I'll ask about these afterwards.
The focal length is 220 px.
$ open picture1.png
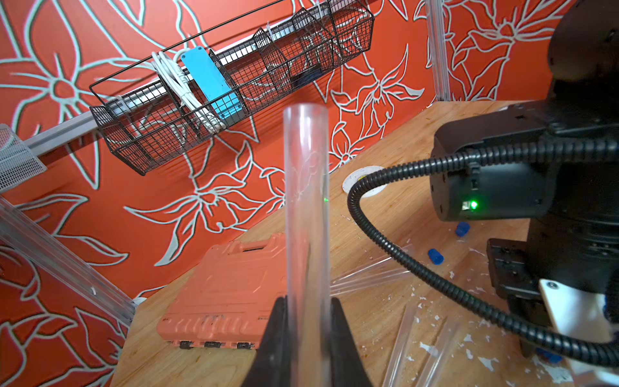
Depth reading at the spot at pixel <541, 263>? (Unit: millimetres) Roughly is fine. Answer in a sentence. I'd estimate 163 mm.
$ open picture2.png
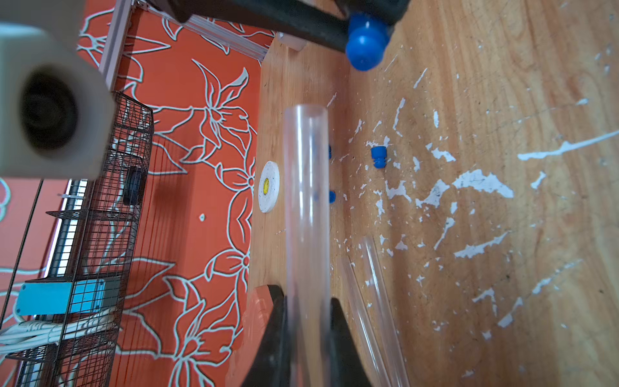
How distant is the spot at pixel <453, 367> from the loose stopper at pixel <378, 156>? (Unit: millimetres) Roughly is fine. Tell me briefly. Straight line: 175 mm.
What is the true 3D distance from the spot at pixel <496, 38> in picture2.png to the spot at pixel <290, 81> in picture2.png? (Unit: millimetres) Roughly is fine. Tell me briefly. Approximately 422 mm.
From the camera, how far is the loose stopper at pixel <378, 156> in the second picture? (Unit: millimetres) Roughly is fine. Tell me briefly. 232 mm from the camera.
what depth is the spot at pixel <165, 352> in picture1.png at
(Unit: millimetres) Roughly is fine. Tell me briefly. About 409 mm.
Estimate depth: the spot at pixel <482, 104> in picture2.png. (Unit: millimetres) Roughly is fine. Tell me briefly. 163 mm, roughly.
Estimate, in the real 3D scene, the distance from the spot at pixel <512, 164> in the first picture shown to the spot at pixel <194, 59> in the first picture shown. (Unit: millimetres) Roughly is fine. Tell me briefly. Around 517 mm, point to point.
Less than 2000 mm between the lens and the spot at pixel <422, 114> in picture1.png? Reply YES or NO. YES.
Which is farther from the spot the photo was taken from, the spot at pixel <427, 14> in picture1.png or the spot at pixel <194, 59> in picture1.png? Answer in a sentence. It's the spot at pixel <427, 14> in picture1.png.
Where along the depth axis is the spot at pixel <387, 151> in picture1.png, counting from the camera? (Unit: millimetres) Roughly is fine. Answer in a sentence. I'd estimate 660 mm.
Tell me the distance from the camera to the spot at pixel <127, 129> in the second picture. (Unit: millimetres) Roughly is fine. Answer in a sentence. The camera is 555 mm from the spot at pixel <127, 129> in the second picture.
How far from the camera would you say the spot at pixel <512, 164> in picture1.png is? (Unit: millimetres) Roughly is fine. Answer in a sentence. The camera is 123 mm from the spot at pixel <512, 164> in picture1.png.
